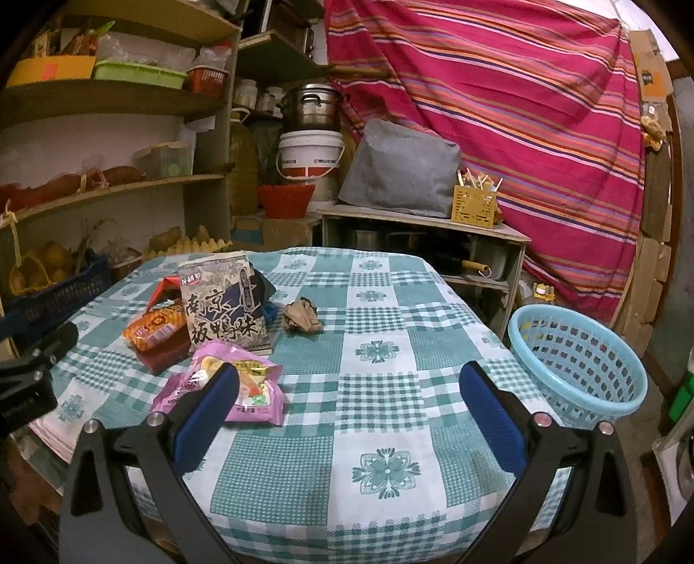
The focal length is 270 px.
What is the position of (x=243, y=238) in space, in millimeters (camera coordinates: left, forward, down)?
(397, 948, -174)

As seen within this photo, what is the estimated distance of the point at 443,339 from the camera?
0.31 m

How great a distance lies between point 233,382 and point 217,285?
0.685ft

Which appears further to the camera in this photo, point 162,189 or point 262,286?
point 162,189

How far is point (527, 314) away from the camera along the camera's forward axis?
1.127 feet

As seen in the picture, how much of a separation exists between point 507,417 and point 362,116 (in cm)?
140.5

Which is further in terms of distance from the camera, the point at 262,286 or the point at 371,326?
the point at 371,326

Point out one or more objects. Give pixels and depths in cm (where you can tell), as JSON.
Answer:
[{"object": "glossy pink packet", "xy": [256, 390], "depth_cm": 20.0}, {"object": "pale-blue perforated plastic basket", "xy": [577, 369]}, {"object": "crumpled brown paper wad", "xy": [302, 315], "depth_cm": 31.0}]

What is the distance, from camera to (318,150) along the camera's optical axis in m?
1.04

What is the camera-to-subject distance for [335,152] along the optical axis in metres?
1.08

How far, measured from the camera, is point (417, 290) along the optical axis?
0.45 m

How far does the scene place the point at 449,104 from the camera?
94.3 cm

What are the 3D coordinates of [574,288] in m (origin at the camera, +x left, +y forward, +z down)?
(-1.218, 1.058, 0.021)

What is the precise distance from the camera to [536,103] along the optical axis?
2.667ft

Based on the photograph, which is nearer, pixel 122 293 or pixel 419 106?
pixel 122 293

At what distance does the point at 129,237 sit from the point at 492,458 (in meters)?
1.10

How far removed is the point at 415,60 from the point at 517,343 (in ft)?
4.25

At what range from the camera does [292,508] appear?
12.5 cm
